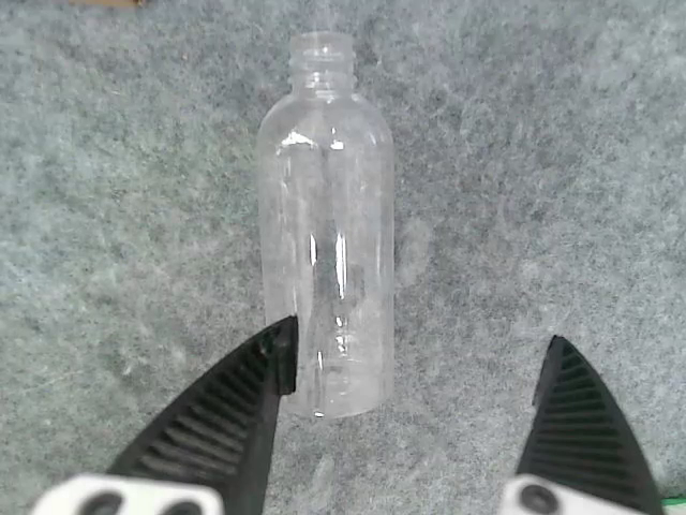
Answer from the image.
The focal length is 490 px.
Could you estimate how far the spot at <632, 370> is from the camera? Use a full sentence.
The spot at <632, 370> has a depth from the camera of 0.212 m.
If I'm looking through this camera, how far away is the capless bottle at <327, 215>? Use a full sentence.
Relative to the camera, the capless bottle at <327, 215> sits at a depth of 0.171 m.
How far is the spot at <577, 361> from me, looking through this camera? Use a full sentence.
The photo places the spot at <577, 361> at a depth of 0.108 m.
Nearer to camera: the spot at <92, 203>, or the spot at <586, 295>? Use a full sentence.
Of the spot at <92, 203> and the spot at <586, 295>, the one in front from the camera's view is the spot at <92, 203>.
What's the distance from my viewpoint to the spot at <291, 47>? Use a full sentence.
From the viewpoint of this photo, the spot at <291, 47> is 0.161 m away.
How much distance separates the camera from the spot at <435, 41>? Use a full sentence.
The spot at <435, 41> has a depth from the camera of 0.168 m.
How far from the capless bottle at <327, 215> is the spot at <577, 361>? Use a full sentence.
The capless bottle at <327, 215> lies at a distance from the spot at <577, 361> of about 0.092 m.
